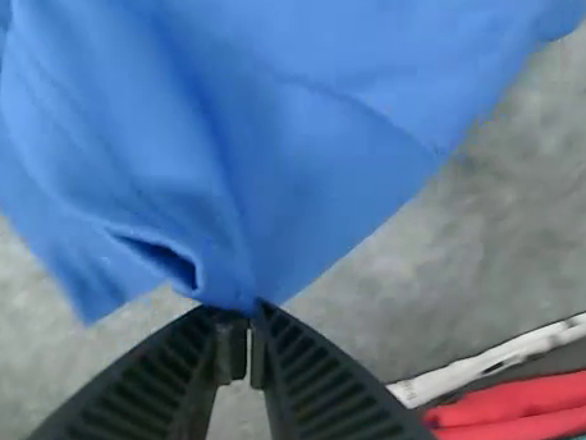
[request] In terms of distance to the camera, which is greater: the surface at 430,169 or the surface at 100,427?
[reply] The surface at 430,169.
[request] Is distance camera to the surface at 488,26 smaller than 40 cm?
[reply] Yes.
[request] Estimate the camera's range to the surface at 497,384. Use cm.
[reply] 24.8 cm.
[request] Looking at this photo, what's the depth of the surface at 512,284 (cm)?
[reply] 26.5 cm.
